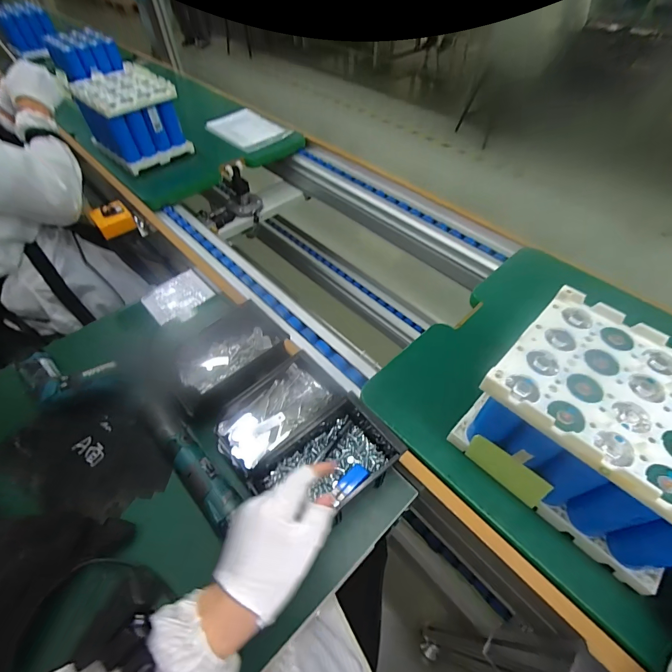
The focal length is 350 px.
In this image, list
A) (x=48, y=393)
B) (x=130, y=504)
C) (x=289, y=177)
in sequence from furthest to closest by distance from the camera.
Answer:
(x=289, y=177) → (x=48, y=393) → (x=130, y=504)

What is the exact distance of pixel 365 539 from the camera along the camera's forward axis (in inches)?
17.02

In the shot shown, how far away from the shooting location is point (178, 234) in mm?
774

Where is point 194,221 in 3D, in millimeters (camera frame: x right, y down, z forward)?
(-330, -268, 826)

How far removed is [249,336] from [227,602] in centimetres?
37.2

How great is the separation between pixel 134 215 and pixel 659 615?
1.087 meters

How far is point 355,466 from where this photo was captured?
44.2 centimetres

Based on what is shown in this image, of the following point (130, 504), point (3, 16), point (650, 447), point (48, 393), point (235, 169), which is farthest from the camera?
point (3, 16)

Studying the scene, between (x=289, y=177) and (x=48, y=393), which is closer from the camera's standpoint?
(x=48, y=393)

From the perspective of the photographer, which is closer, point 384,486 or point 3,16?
point 384,486

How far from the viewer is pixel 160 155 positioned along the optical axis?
0.904 m

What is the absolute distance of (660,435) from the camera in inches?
12.53

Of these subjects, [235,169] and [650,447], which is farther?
[235,169]

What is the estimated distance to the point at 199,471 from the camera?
0.445 m

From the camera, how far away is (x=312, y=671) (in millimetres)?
402

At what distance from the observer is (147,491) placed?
0.464 metres

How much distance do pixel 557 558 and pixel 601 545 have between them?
0.152ft

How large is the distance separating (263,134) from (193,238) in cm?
46.6

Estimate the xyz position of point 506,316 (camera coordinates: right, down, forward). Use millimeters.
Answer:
(282, -32, 585)

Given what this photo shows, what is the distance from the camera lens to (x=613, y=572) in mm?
375

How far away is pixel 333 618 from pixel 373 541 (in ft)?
0.327

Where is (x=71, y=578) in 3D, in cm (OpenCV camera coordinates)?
(-29.7, 27.3, 39.8)

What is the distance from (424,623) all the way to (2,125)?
5.315 ft
